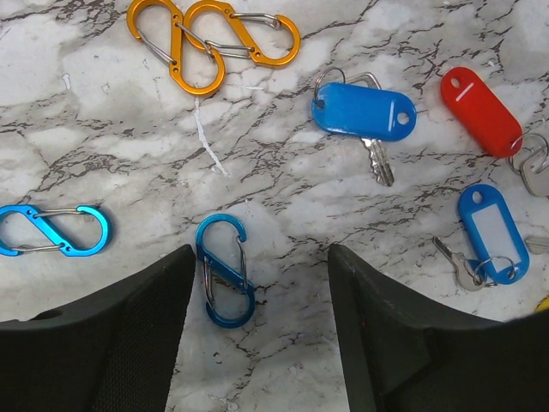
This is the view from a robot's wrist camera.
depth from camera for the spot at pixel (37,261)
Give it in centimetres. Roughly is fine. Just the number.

15

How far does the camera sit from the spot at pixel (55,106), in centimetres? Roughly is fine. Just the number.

15

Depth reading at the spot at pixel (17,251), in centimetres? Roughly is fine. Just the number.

14

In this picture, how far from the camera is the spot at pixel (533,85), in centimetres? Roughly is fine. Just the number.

16

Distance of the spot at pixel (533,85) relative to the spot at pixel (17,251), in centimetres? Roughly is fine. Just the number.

25

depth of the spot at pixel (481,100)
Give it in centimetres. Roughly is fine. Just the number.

15

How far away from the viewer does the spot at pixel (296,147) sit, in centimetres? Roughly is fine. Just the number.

15

